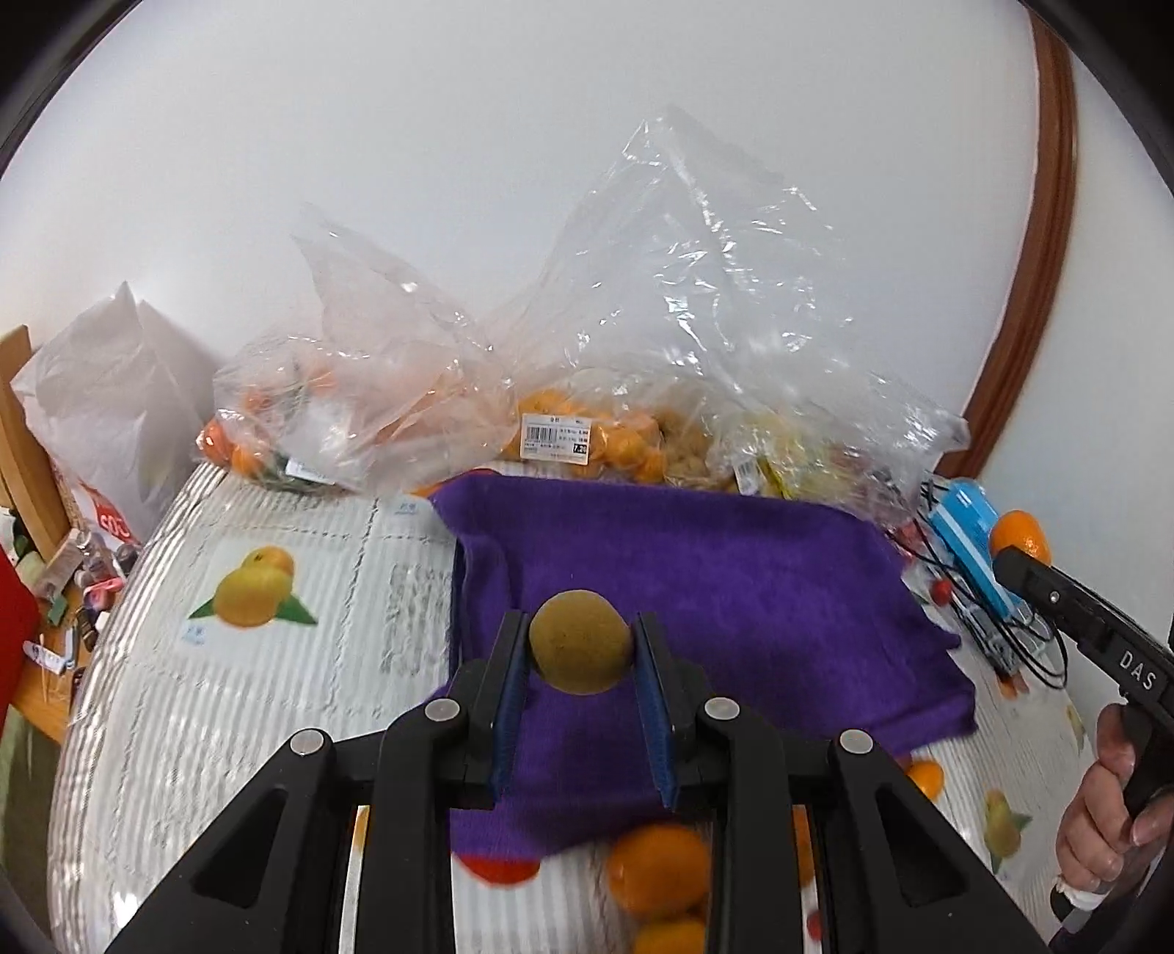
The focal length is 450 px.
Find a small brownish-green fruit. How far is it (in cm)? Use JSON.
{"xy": [580, 643], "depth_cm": 10.3}
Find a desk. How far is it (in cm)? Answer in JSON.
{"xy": [243, 682], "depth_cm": 17.5}
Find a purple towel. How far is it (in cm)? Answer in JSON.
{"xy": [720, 579], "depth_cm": 30.4}
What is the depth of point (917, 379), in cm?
48.1
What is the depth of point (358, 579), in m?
0.246
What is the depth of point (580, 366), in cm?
22.1
